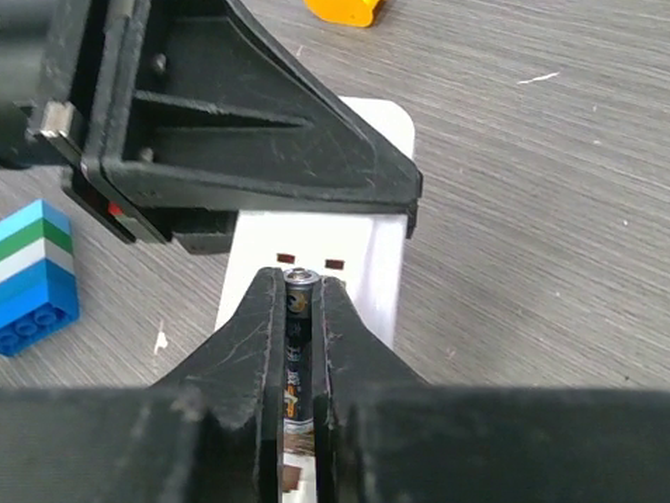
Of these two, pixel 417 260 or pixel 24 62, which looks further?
pixel 417 260

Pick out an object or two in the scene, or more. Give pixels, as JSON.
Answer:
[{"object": "dark battery", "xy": [301, 309]}]

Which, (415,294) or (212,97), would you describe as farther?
(415,294)

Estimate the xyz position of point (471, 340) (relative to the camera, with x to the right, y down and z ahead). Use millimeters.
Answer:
(71, 46, 323)

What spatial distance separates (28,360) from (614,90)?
423mm

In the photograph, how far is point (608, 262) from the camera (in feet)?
1.038

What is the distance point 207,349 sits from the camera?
0.097 meters

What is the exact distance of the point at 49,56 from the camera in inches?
6.20

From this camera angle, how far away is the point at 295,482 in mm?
145

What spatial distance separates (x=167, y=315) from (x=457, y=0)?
304 mm

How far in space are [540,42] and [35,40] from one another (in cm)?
32.3

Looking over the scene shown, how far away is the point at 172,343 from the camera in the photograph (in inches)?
15.24

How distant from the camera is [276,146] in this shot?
0.166m

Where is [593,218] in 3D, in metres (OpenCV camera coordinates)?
(0.138, -0.018, 0.329)

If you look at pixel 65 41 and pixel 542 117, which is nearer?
pixel 65 41

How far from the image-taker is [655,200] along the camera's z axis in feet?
1.059

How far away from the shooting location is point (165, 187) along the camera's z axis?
0.514 ft

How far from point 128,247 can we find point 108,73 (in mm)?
301
